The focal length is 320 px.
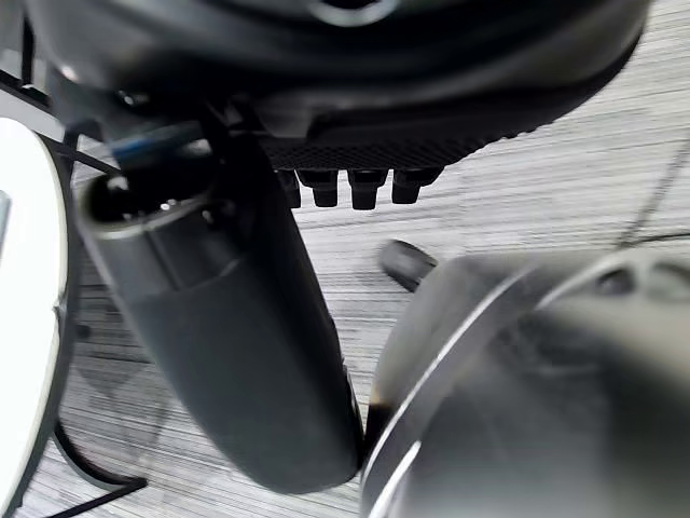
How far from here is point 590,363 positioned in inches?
2.90

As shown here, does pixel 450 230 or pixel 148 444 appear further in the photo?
pixel 148 444

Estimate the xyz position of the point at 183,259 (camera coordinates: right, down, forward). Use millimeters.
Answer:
(-25, -2, 52)

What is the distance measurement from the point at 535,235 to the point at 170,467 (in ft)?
3.141

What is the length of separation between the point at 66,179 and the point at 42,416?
38.6 centimetres

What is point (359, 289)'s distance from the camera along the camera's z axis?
69.9cm

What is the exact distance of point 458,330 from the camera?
0.324 feet

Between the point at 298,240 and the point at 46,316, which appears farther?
the point at 46,316

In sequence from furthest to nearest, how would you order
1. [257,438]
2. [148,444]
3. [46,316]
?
[148,444]
[46,316]
[257,438]

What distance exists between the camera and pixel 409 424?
0.277 feet

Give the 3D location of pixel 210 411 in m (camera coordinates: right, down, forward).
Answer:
(-0.028, 0.030, 0.068)

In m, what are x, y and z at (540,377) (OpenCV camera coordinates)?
(0.046, 0.025, 0.076)

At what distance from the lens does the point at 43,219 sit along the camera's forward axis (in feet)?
1.840

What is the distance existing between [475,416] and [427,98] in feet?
0.226

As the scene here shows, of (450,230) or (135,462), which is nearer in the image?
(450,230)

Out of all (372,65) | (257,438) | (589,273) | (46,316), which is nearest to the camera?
(372,65)

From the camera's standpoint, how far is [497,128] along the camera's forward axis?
0.226 feet

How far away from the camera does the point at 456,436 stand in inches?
2.97

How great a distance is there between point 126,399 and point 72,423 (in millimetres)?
235

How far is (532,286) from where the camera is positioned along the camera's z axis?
10.1cm

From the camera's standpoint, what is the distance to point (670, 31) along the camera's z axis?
56.4 cm

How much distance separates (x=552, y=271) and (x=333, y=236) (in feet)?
2.157

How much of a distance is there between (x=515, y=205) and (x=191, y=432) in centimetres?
87.2
